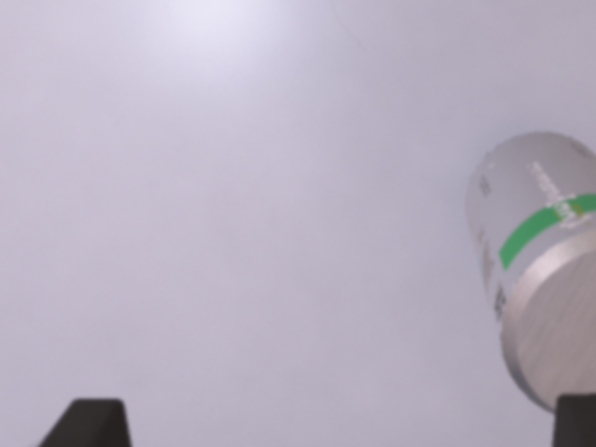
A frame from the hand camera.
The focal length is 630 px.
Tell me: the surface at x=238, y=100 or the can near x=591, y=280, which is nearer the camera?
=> The can near x=591, y=280
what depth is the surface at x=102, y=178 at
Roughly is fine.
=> 309mm
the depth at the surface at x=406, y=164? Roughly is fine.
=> 283mm
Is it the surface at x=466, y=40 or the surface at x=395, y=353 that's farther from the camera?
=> The surface at x=395, y=353
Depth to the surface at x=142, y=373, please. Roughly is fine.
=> 346mm
